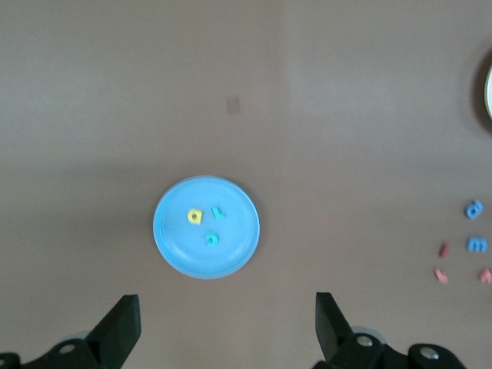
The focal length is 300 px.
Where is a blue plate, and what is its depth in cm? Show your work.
Location: (205, 217)
Edges: (153, 227), (259, 227)
Size in pixels = 259 - 153 = 106 px
True size ≈ 19.9 cm
Distance = focal length × true size / size in pixels = 300 × 19.9 / 106 = 56.3 cm
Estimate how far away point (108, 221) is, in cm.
57.3
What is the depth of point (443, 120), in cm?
56.2
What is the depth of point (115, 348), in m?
0.123
